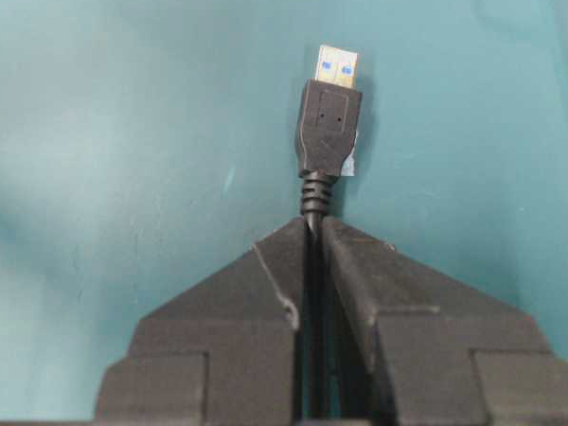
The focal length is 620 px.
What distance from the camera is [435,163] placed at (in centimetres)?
14.9

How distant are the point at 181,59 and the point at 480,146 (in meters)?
0.077

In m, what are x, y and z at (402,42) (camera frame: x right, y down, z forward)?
(0.030, -0.043, 0.157)

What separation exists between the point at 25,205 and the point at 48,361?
0.038 meters

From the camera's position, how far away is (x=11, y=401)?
0.138 meters

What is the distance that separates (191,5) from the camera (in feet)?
0.524

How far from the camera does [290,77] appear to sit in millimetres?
154

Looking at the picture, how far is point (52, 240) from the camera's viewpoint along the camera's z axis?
147 mm

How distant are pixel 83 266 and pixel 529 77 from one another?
0.389 feet

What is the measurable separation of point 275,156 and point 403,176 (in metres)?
0.031

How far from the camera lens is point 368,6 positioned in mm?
160

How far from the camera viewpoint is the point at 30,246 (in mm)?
147

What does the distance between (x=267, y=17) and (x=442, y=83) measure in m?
0.047

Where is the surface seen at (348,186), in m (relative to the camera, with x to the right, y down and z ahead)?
(0.016, -0.007, 0.156)

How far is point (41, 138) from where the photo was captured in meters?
0.153

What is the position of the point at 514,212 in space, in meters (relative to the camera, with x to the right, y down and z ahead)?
(0.055, 0.000, 0.146)

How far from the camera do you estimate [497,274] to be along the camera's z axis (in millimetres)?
142

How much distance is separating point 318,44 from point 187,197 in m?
0.051
